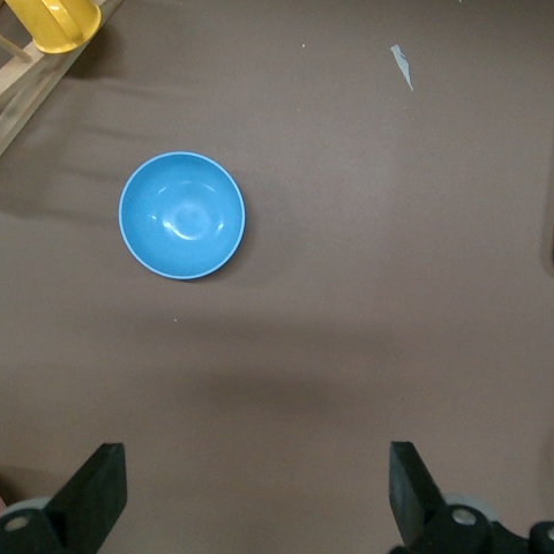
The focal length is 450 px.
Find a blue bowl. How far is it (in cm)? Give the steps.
Location: (182, 208)
Opposite edges: (181, 152), (181, 278)
Span in pixels = 278 - 152 = 126 px
True span ≈ 13.4 cm
Depth = focal length * true span / span in pixels = 450 * 13.4 / 126 = 47.9 cm
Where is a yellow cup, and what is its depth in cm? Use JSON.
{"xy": [59, 25], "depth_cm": 41.0}
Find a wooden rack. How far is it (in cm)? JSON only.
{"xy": [5, 100], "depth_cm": 45.5}
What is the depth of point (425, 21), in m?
0.50
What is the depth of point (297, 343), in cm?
54.1
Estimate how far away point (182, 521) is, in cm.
56.3
